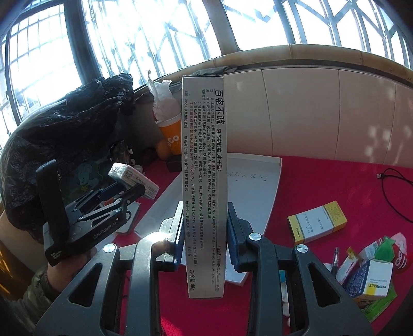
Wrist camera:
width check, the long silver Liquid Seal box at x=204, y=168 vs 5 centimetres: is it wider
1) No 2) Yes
1
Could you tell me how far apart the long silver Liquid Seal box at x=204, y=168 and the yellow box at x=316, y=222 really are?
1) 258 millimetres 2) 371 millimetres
1
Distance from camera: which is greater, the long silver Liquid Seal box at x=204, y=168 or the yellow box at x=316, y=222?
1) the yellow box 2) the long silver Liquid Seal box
1
